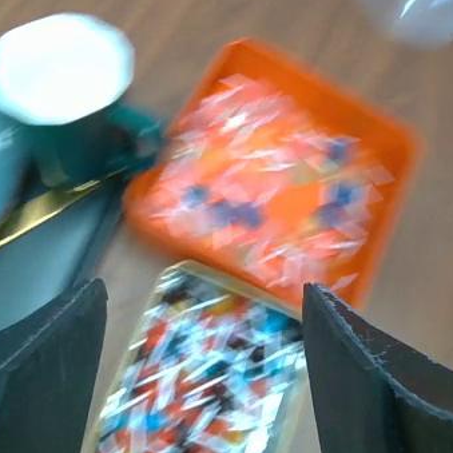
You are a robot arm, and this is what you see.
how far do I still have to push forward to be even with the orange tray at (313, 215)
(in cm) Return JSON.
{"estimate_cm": 21.2}
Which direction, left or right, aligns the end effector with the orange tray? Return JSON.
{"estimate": "right"}
